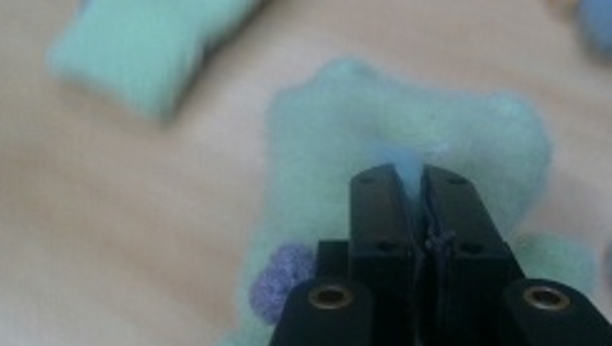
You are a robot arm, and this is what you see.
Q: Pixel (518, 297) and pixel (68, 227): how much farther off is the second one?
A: 129 mm
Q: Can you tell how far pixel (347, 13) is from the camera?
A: 228 mm
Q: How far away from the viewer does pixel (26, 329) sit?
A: 183 mm
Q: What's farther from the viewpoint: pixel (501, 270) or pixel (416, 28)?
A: Pixel (416, 28)
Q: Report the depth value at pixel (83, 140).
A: 216 mm
